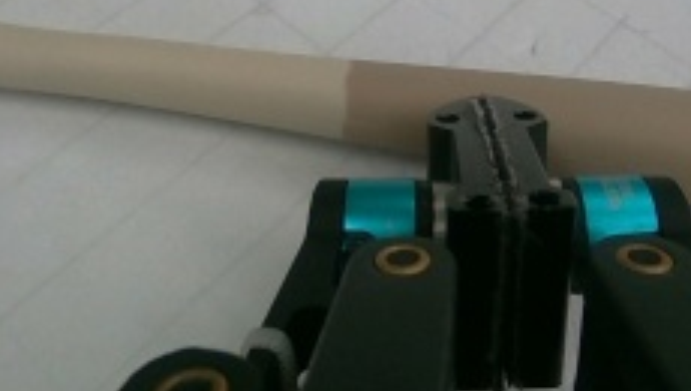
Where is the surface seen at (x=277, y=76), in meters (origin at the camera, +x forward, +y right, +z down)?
(0.102, -0.010, -0.019)

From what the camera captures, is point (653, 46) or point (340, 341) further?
point (653, 46)

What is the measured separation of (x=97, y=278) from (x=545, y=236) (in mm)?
74

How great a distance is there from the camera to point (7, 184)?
0.120 meters

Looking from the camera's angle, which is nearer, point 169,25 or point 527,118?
point 527,118

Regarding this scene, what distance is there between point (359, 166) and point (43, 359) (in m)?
0.056

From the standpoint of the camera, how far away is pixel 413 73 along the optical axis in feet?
0.329

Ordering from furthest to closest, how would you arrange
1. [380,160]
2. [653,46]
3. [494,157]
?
[653,46]
[380,160]
[494,157]

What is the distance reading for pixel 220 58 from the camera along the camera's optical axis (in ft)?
0.353

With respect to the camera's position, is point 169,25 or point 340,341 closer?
point 340,341

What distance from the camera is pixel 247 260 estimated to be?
111 millimetres

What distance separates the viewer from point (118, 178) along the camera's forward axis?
119mm

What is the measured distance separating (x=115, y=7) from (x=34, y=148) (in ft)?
0.114

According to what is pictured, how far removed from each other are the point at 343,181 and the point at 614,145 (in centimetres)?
4.1

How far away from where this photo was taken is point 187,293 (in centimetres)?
10.9

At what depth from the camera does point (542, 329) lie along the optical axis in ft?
0.251

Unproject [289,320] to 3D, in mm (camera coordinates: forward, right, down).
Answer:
(71, -6, 13)

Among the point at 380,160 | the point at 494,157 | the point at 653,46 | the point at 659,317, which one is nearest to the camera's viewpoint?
the point at 659,317

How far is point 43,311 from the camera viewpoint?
0.109 metres

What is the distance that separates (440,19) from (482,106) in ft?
0.159

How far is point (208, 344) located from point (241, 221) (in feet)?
0.068

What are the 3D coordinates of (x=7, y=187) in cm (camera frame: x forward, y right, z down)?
(12.0, -5.8, -0.2)

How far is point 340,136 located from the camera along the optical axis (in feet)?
0.338
